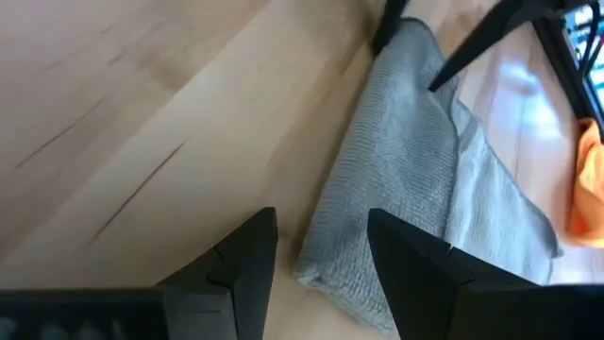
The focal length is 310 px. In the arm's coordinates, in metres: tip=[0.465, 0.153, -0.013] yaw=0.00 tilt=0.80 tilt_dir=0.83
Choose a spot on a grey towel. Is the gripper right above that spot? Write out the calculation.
Grey towel: at (420, 169)
Where the gripper would land: (331, 223)
Gap right in the image: about 0.053 m
Gap up in the image: about 0.025 m
Image right, in the arm's axes = (cos(yaw), sin(yaw)) = (cos(0.00), sin(0.00)) = (1.000, 0.000)
Image up, in the arm's axes = (-sin(yaw), cos(yaw)) = (0.000, 1.000)
Move = gap right * image right + gap up * image up = 0.053 * (1.000, 0.000) + 0.025 * (0.000, 1.000) = (0.053, 0.025) m
Goal = tip + move = (0.465, 0.153) + (0.053, 0.025) = (0.518, 0.178) m
Distance to move = sqrt(0.053^2 + 0.025^2) = 0.059 m
Lined up (within 0.02 m)? 0.059 >= 0.02, so no
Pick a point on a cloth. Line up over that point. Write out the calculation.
Cloth: at (586, 225)
Where the gripper would land: (331, 223)
Gap right in the image: about 0.336 m
Gap up in the image: about 0.004 m
Image right, in the arm's axes = (cos(yaw), sin(yaw)) = (cos(0.00), sin(0.00)) = (1.000, 0.000)
Image up, in the arm's axes = (-sin(yaw), cos(yaw)) = (0.000, 1.000)
Move = gap right * image right + gap up * image up = 0.336 * (1.000, 0.000) + 0.004 * (0.000, 1.000) = (0.336, 0.004) m
Goal = tip + move = (0.465, 0.153) + (0.336, 0.004) = (0.801, 0.157) m
Distance to move = sqrt(0.336^2 + 0.004^2) = 0.336 m
Lined up already (within 0.02 m)? 0.336 >= 0.02, so no
